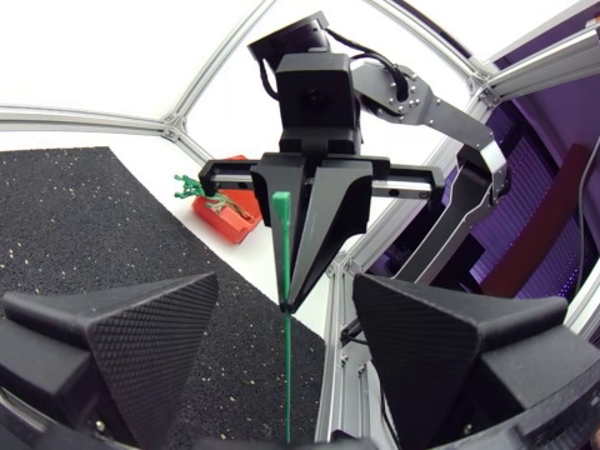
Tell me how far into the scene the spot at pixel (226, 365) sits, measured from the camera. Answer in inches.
12.1 in

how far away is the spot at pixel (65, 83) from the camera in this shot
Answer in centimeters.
37.0 cm

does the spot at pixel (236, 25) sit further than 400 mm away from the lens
yes

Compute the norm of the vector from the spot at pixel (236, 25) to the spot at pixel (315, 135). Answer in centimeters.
81.6 cm

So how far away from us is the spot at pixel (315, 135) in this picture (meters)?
0.168 m

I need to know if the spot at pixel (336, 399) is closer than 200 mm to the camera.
no

